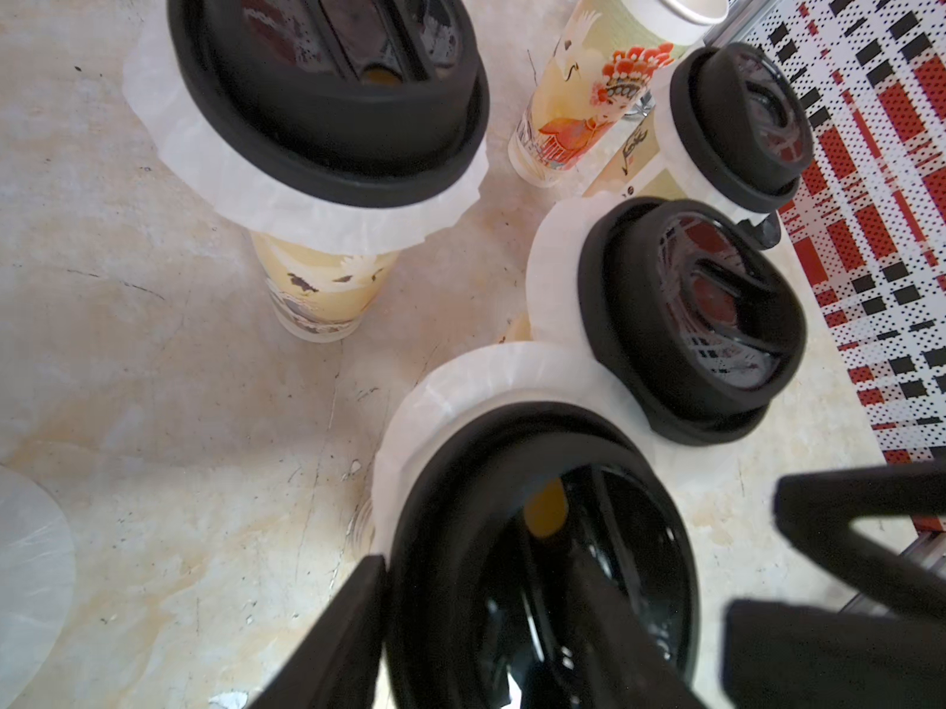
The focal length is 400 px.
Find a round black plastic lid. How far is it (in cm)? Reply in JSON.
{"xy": [742, 124], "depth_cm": 18.2}
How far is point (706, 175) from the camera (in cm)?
19.5
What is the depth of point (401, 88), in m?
0.097
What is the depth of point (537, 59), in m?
0.436
